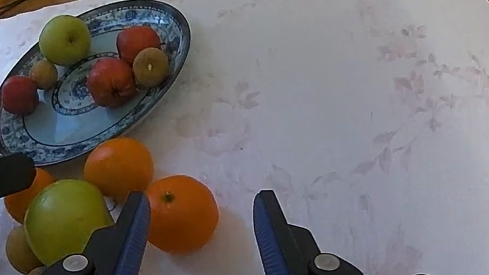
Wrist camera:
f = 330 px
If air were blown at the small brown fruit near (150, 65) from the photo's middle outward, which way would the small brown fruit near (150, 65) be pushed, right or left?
Left.
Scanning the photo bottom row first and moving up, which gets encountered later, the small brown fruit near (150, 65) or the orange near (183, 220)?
The small brown fruit.
